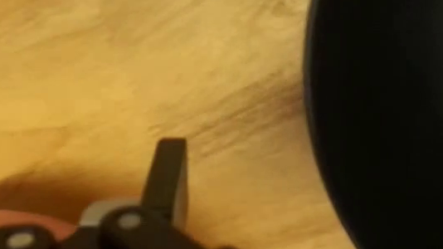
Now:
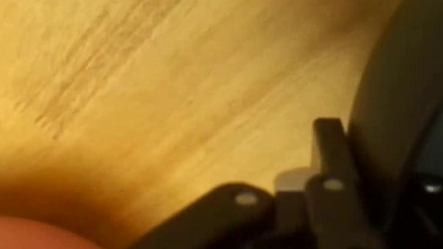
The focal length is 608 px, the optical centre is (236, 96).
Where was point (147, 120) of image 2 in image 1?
[270, 192]
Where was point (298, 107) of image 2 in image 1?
hidden
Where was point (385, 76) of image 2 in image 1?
moved
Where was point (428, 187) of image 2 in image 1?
on the gripper
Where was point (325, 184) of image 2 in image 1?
on the gripper
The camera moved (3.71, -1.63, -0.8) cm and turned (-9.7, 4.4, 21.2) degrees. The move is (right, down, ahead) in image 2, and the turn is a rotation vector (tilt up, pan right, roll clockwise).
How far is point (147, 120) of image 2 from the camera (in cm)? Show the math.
In image 1: (270, 192)
Lens distortion: small
Corrected for the turn = (270, 192) rotated by (9.7, -4.4, -21.2) degrees = (237, 80)
Shift in x = 237 - 147 = 90 px
Pixels from centre = 237 - 236 = 1 px
Depth = (focal length * move right - pixels from centre * move ahead) / shift = (608 * 3.71 - 1 * (-0.8)) / 90 = (2255.68 - (-0.8)) / 90 = 2256.48 / 90 = 25.1 cm
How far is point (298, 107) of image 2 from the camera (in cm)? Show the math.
In image 1: hidden, so can't triangulate
Depth: about 23.9 cm
